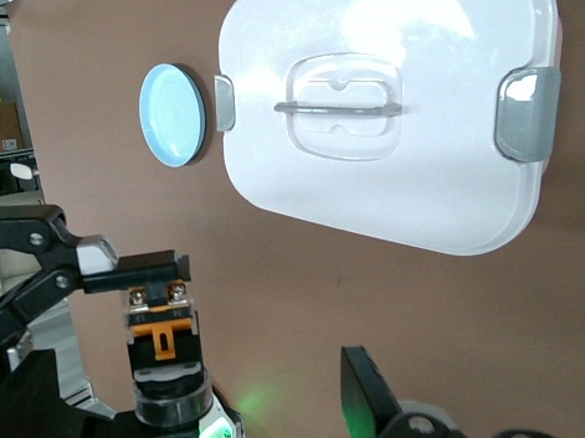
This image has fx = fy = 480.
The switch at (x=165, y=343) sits 3.3 centimetres from the gripper's fingertips.
